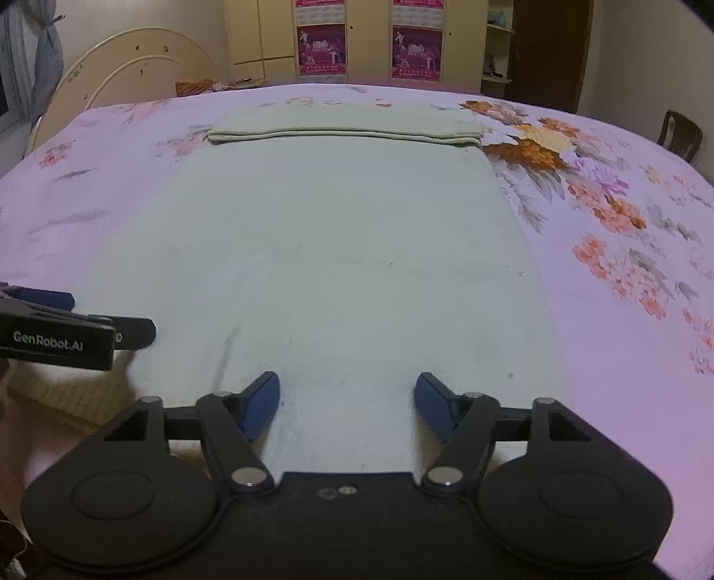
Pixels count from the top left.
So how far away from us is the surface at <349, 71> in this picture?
approx. 2.174 m

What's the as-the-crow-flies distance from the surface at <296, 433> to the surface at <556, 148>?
approx. 0.502 m

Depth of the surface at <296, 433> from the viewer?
approx. 0.135 m

